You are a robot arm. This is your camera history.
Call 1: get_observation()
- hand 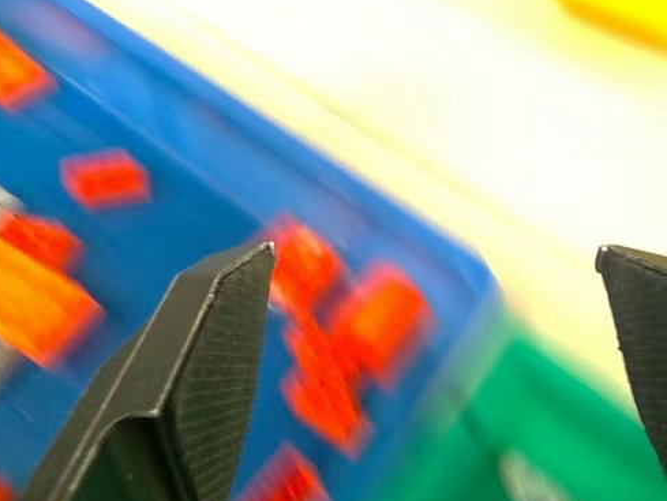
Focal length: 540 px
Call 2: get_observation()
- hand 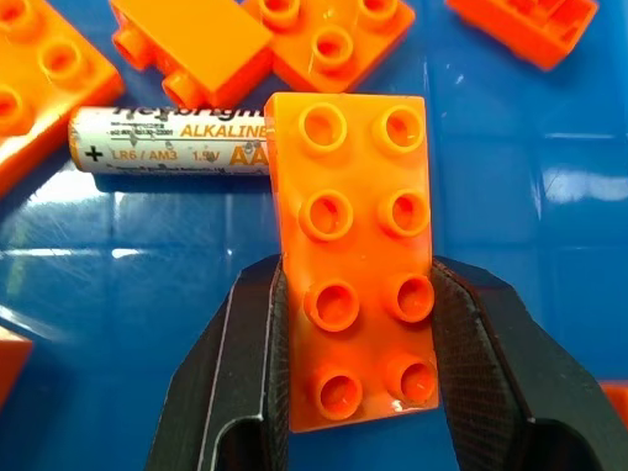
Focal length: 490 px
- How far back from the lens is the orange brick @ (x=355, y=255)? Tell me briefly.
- Roughly 3.6 inches from the viewpoint.
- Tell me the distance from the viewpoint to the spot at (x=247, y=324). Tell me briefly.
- 2.8 inches from the camera.
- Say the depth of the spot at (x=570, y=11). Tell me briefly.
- The spot at (x=570, y=11) sits about 5.1 inches away.
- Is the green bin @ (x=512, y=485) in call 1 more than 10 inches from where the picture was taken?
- no
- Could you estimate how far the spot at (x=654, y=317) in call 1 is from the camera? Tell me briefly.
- That's 3.2 inches.
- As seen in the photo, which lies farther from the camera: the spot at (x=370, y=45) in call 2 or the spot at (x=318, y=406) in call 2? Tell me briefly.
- The spot at (x=370, y=45) in call 2 is further away.
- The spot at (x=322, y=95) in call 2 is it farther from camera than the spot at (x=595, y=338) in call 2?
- no
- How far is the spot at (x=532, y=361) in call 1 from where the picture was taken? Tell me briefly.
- That's 6.6 inches.
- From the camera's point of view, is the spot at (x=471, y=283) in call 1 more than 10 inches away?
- no
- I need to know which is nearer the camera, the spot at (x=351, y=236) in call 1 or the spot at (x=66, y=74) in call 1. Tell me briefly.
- The spot at (x=351, y=236) in call 1, I think.
